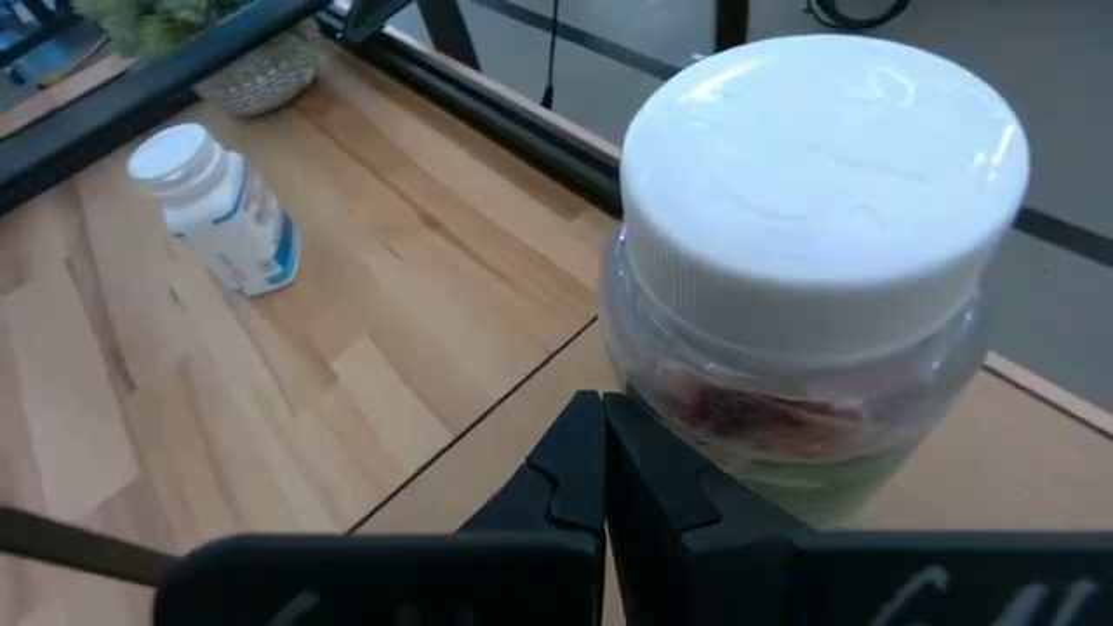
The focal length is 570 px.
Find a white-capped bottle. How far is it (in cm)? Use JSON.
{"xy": [219, 207], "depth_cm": 26.9}
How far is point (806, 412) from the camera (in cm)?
8.4
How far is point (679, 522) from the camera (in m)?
0.061
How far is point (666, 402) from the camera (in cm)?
9.4
